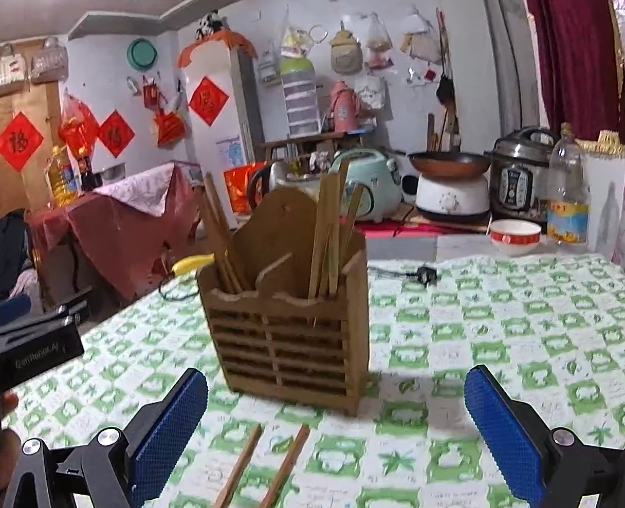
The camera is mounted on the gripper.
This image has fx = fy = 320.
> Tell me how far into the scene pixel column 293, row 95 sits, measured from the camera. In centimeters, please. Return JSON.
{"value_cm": 206.9}
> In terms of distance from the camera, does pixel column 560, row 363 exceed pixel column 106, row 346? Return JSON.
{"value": false}
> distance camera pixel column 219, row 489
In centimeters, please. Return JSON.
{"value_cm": 19.0}
